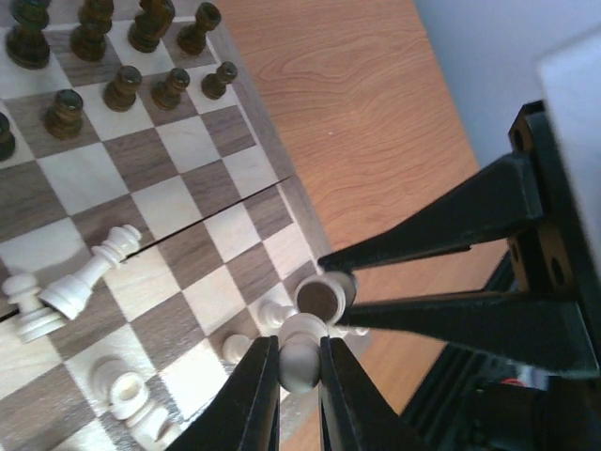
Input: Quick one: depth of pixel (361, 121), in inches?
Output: Looks like 14.6in.
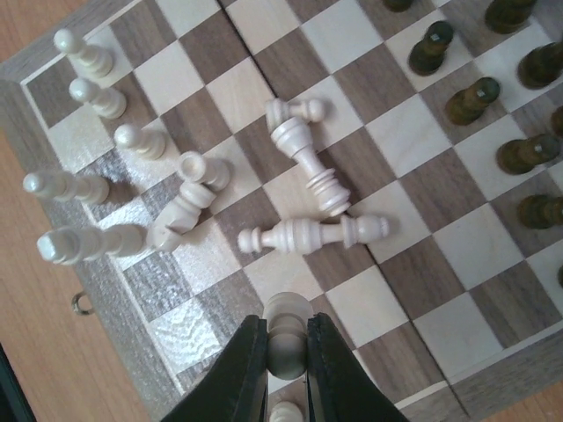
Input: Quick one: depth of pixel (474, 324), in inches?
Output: Looks like 6.2in.
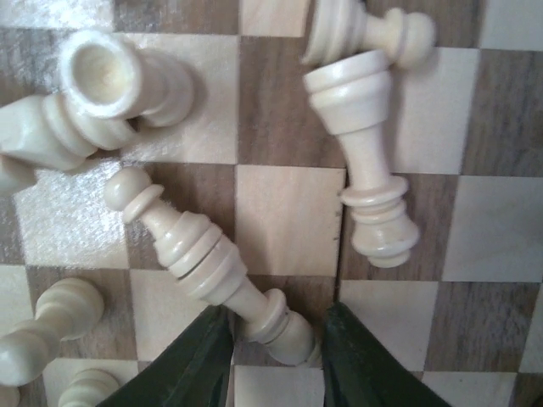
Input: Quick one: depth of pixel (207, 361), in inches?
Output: Looks like 2.7in.
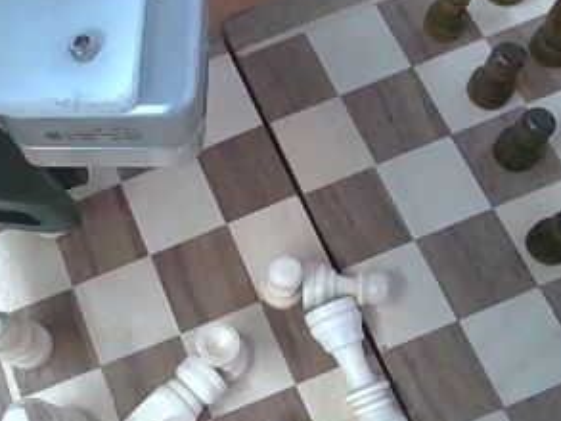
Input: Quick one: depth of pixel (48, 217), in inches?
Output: Looks like 8.8in.
